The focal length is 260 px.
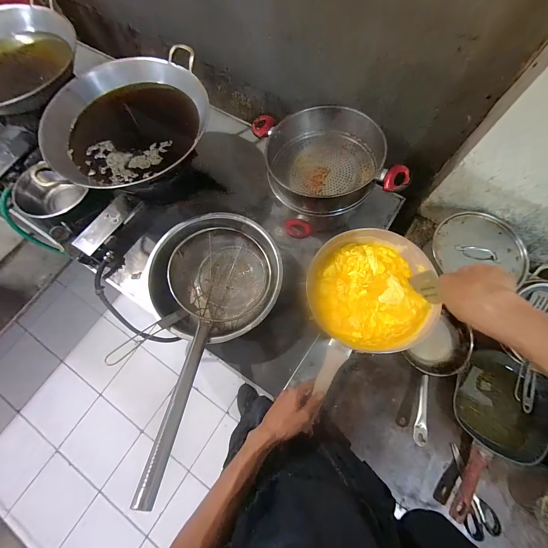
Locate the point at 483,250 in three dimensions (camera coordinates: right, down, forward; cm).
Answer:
(56.5, -6.5, 68.8)

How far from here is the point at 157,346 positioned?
1.394 meters

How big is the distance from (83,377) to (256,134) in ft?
4.826

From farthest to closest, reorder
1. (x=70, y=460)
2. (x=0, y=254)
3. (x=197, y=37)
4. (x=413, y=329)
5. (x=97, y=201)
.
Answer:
(x=0, y=254)
(x=70, y=460)
(x=197, y=37)
(x=97, y=201)
(x=413, y=329)

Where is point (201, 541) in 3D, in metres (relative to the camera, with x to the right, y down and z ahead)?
(-0.094, 0.343, 0.328)

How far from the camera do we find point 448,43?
0.616 m

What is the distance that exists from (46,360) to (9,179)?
0.954 m

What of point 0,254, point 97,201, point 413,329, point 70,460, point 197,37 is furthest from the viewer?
point 0,254

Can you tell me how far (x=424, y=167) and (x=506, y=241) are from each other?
320 mm

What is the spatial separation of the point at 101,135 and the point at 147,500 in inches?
37.25

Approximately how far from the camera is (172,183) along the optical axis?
0.890 meters

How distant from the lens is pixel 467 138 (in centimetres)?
73.1

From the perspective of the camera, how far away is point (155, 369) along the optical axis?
1395mm

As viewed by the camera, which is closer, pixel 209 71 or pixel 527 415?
pixel 527 415

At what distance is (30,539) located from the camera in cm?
115.2

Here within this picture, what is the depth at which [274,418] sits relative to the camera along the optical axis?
1.488 ft

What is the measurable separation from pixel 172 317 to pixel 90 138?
611 mm

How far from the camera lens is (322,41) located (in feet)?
2.515

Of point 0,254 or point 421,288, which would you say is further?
point 0,254

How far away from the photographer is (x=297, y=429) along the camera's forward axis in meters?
0.445

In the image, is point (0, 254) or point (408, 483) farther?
point (0, 254)

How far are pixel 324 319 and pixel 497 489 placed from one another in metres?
0.608

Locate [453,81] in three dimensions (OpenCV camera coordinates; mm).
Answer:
(461, -495, 655)
